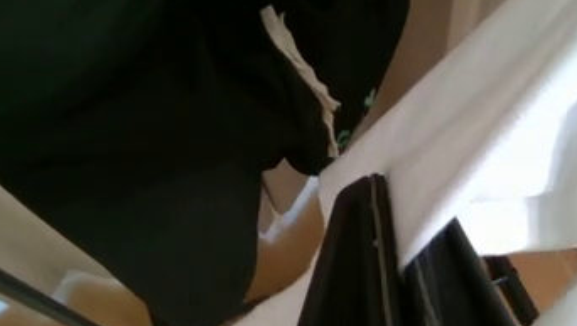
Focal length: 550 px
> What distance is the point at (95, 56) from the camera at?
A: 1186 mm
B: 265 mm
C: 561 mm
B
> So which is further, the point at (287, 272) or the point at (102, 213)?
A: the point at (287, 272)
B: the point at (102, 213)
A
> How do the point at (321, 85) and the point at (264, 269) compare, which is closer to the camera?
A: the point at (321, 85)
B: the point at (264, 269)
A
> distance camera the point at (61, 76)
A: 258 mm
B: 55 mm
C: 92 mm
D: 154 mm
A
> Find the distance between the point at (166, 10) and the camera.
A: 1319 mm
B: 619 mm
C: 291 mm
C
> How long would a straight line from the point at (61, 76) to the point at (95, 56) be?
18 mm
